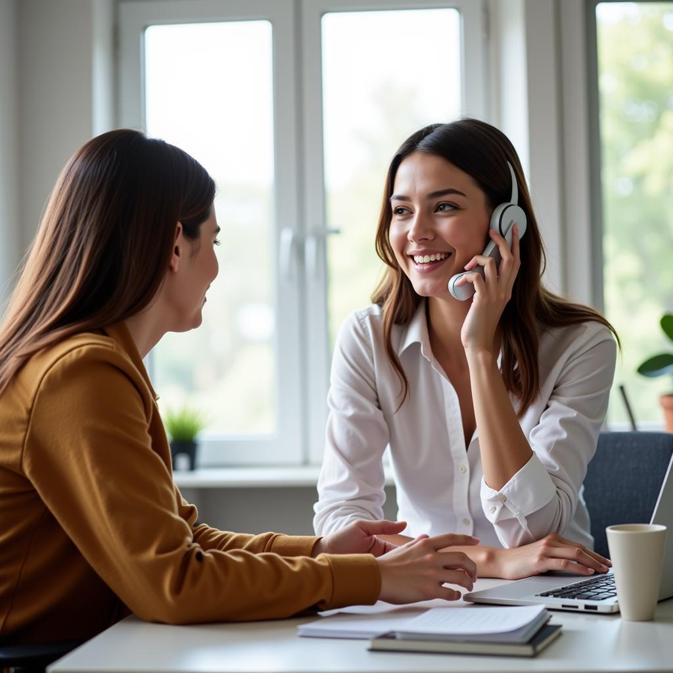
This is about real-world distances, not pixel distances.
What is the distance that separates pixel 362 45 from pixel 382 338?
1.46 m

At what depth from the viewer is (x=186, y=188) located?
128cm

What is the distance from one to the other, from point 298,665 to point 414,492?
3.26ft

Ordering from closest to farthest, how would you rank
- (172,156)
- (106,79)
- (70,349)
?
(70,349), (172,156), (106,79)

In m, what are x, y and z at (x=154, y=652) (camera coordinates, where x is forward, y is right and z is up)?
(0.92, -0.19, -0.34)

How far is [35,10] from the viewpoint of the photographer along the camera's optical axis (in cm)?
282

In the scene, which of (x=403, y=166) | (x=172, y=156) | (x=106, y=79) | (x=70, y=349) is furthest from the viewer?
(x=106, y=79)

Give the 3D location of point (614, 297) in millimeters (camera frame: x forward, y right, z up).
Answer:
(2988, 965, 136)

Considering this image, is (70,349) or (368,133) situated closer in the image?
(70,349)

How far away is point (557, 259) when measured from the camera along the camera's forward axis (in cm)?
278

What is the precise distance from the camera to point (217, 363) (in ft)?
9.91

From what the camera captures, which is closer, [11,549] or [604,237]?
[11,549]

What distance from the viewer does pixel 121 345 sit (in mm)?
1183

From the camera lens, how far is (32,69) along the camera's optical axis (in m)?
2.82

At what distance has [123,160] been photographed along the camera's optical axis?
4.03 feet

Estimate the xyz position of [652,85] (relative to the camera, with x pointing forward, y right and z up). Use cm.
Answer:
(298, 109, 87)

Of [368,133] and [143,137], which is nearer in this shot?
[143,137]

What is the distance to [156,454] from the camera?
1.06 metres

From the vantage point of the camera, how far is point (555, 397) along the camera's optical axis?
1.73 m

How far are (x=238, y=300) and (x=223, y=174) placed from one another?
441 mm

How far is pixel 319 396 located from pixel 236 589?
1919mm

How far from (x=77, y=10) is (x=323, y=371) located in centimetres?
144

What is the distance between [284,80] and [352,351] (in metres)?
1.40
